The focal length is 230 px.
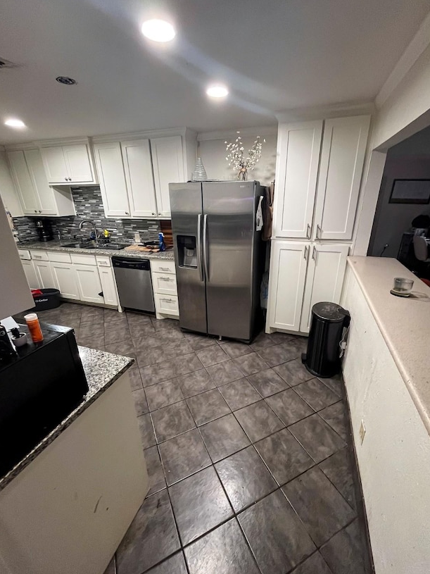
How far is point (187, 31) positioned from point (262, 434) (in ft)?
7.78

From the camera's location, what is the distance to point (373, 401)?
123 cm

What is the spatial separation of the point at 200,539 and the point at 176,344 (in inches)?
66.5

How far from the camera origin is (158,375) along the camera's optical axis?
2.25 metres

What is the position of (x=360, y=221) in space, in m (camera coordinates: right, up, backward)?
(1.36, 0.61, -2.17)

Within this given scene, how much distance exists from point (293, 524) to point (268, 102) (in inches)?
112

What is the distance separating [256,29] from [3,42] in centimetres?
126

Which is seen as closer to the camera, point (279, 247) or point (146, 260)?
point (279, 247)

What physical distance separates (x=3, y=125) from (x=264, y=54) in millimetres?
2867

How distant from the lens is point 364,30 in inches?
42.7

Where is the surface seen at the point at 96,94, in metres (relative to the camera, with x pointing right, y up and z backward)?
(-0.90, 1.47, -1.78)

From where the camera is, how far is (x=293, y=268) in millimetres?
2506

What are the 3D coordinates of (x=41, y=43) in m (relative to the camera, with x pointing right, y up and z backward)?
(-0.88, 1.23, -1.19)

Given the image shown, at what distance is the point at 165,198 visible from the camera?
3.00 meters

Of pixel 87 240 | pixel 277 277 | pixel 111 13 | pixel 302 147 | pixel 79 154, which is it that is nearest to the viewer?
pixel 111 13

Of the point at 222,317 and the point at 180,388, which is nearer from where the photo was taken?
the point at 180,388

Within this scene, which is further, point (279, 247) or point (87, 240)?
point (87, 240)

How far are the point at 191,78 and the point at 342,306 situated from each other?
2322 millimetres

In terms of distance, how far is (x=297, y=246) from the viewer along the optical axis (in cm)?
243

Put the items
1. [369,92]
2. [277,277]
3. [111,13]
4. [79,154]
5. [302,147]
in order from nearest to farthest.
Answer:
[111,13] → [369,92] → [302,147] → [277,277] → [79,154]

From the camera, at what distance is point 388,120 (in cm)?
160

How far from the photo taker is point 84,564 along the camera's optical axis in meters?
0.94

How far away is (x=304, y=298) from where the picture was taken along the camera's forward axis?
8.41 feet
